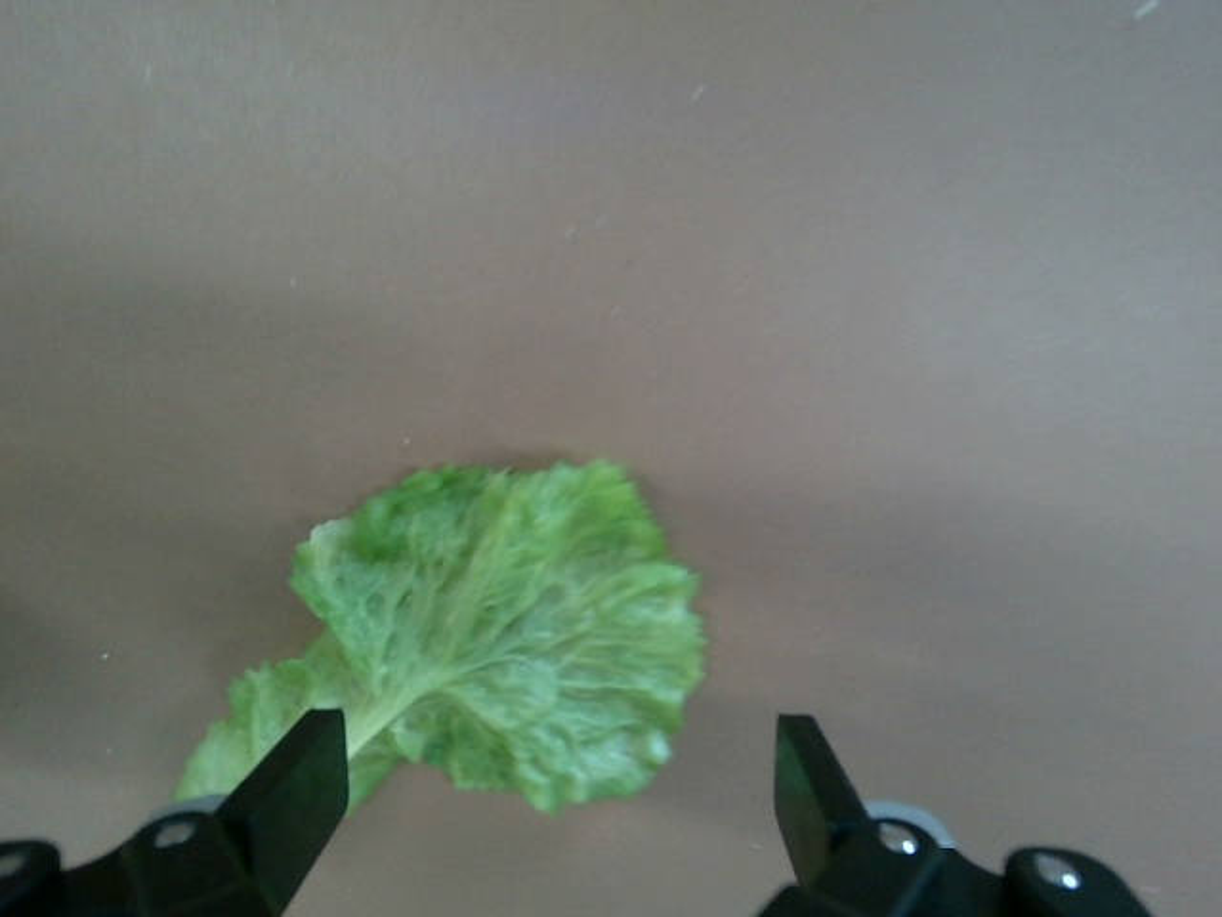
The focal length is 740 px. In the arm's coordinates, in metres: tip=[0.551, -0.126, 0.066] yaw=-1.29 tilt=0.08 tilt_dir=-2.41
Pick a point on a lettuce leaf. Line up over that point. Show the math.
Lettuce leaf: at (510, 640)
Spot straight below the gripper: (570, 631)
Error right in the image: about -0.018 m
Error up in the image: about -0.001 m
Image right, in the arm's axes = (cos(yaw), sin(yaw)) = (cos(-1.29), sin(-1.29)) = (0.277, -0.961)
Image up, in the arm's axes = (-sin(yaw), cos(yaw)) = (0.961, 0.277)
Move = error right * image right + error up * image up = -0.018 * (0.277, -0.961) + (-0.001) * (0.961, 0.277) = (-0.006, 0.017) m
Goal = tip + move = (0.551, -0.126) + (-0.006, 0.017) = (0.545, -0.109) m
Distance to move = sqrt((-0.006)^2 + 0.017^2) = 0.018 m
Lined up already (within 0.02 m)? 0.018 < 0.02, so yes
